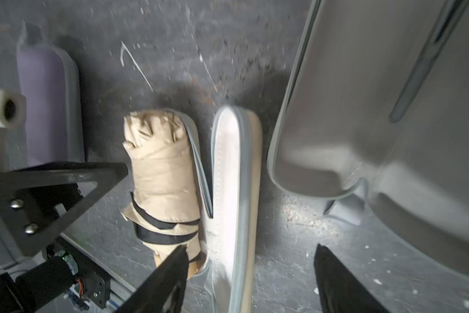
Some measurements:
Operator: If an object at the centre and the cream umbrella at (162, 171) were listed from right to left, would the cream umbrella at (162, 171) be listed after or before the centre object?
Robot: after
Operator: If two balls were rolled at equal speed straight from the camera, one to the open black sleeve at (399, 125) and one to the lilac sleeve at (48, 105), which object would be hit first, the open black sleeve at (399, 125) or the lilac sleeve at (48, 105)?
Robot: the open black sleeve
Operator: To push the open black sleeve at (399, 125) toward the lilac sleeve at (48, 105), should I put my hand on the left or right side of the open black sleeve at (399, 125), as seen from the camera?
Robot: right
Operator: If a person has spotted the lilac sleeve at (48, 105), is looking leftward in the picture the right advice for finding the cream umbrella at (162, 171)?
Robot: no
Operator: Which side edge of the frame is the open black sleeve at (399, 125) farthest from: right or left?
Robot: left
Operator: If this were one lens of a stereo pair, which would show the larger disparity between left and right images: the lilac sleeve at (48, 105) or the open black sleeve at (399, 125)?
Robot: the open black sleeve
